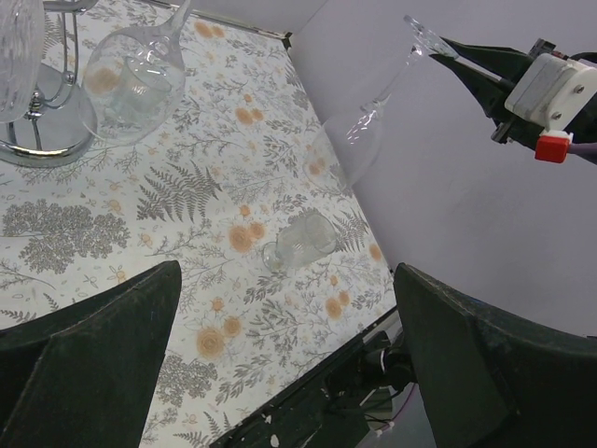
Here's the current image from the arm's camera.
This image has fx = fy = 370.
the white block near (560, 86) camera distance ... 24.6 centimeters
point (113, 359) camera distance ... 9.3 centimeters
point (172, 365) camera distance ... 44.4 centimeters
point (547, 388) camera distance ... 6.1 centimeters
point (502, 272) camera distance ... 72.6 centimeters
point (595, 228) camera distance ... 61.2 centimeters
